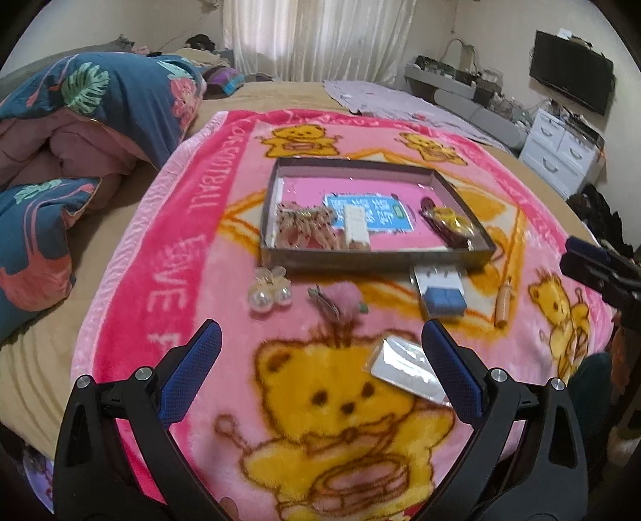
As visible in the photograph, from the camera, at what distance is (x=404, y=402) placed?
17.1 centimetres

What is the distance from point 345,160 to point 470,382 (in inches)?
15.99

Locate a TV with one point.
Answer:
(571, 82)

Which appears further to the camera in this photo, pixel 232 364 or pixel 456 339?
pixel 456 339

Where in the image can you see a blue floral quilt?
(60, 132)

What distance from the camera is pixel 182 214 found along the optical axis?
1.091 ft

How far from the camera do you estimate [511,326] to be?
22.7 cm

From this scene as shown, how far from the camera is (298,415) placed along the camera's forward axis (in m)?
0.16

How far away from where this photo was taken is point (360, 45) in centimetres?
195.2

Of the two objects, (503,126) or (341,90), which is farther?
(503,126)

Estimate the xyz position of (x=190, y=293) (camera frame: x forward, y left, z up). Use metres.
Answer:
(0.237, 0.139, -0.041)

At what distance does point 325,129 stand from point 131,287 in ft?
1.94

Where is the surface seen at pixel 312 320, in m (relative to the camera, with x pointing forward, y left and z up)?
(0.228, 0.007, -0.061)

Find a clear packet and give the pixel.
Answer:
(407,375)

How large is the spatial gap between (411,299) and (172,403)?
0.24 metres

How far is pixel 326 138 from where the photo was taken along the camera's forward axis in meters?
0.57

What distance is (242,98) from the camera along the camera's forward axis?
3.133 feet

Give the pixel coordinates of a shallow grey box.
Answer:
(281, 182)

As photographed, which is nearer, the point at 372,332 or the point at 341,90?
the point at 372,332

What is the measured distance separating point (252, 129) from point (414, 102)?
3.807 feet

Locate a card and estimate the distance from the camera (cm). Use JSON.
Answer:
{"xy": [443, 299], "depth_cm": 22.3}

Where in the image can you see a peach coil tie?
(503, 301)

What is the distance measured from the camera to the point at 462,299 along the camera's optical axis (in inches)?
8.84
